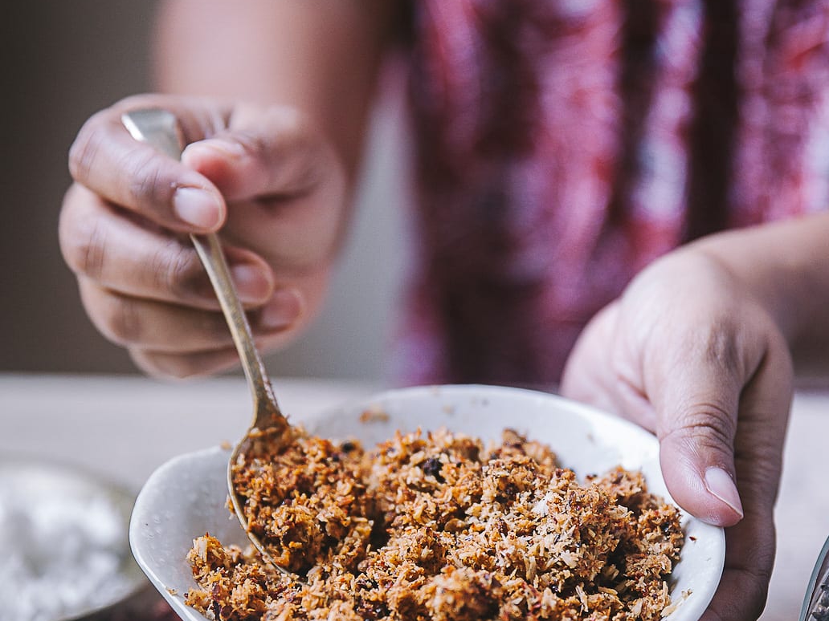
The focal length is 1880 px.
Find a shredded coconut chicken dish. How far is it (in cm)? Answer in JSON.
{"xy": [438, 565], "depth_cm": 52.3}
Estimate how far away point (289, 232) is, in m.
0.70
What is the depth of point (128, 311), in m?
0.65
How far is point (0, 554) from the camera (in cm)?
63.1
